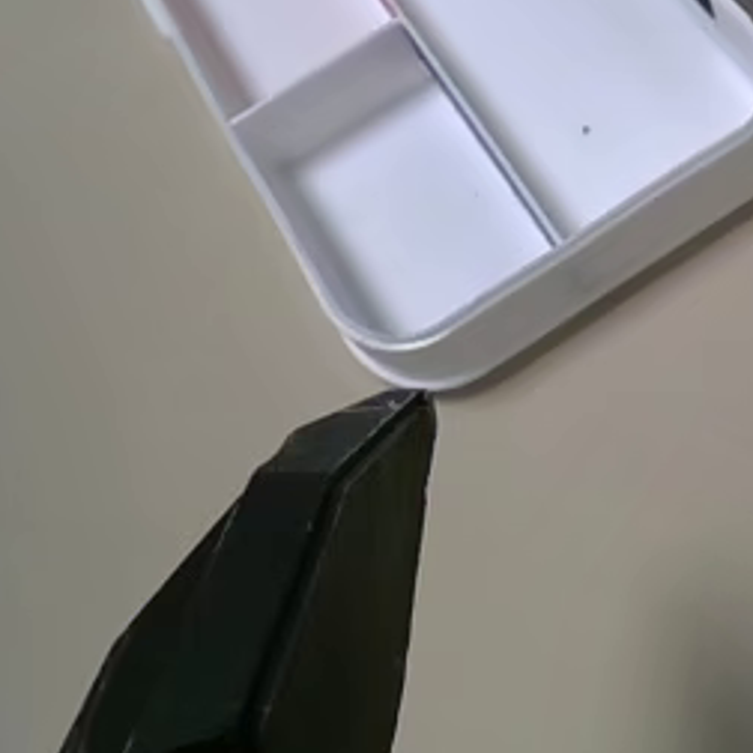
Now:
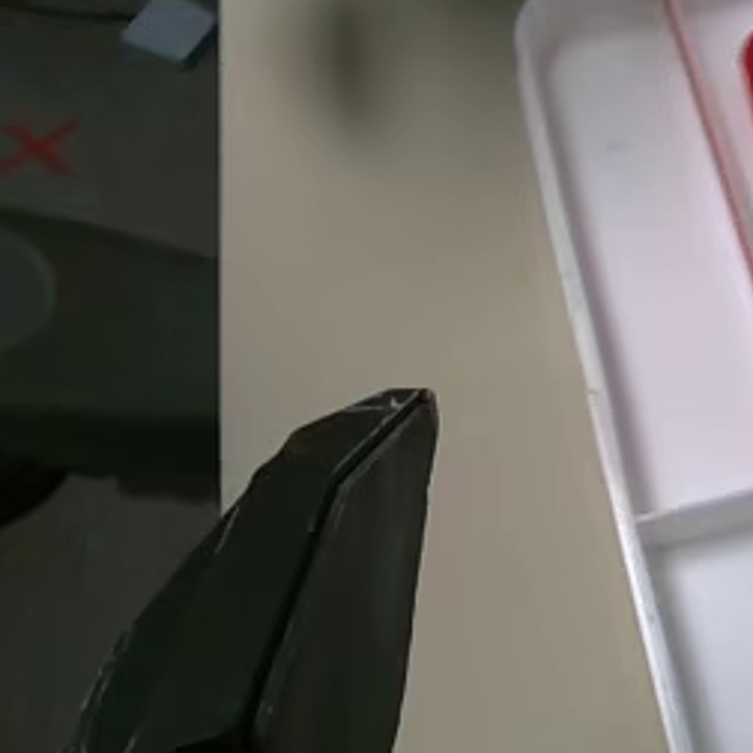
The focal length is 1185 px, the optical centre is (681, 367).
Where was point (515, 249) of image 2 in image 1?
out of view
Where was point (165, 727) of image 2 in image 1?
on the gripper
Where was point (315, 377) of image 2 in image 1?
out of view
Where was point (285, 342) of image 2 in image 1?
out of view
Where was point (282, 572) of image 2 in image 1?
on the gripper
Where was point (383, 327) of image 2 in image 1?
out of view
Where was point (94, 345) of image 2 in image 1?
out of view
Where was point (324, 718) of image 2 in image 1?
on the gripper
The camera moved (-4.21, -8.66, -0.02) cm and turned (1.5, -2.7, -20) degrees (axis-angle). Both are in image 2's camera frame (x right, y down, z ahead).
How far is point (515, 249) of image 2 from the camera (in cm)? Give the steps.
In image 1: out of view, so can't triangulate
Depth ≈ 25.6 cm
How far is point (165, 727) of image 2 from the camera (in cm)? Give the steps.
In image 1: it moves with the camera, so can't triangulate
Depth ≈ 7.9 cm
